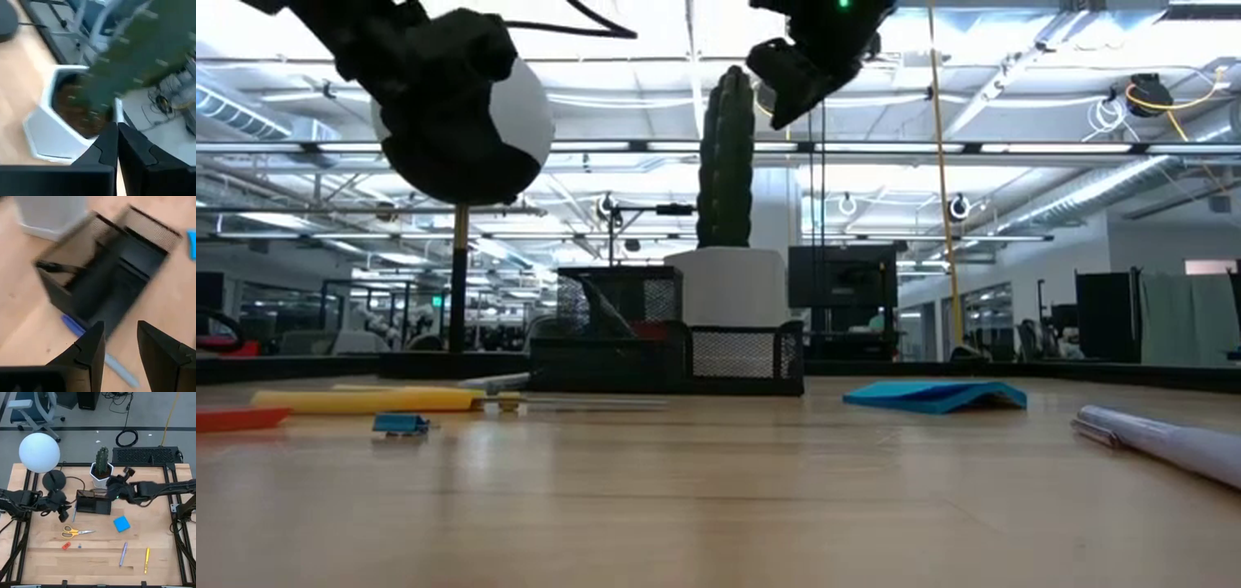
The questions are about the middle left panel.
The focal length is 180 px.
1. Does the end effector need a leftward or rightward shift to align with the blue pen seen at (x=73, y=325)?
Left, as far as I can tell.
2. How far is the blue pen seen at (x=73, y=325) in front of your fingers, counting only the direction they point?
Around 0.121 meters forward.
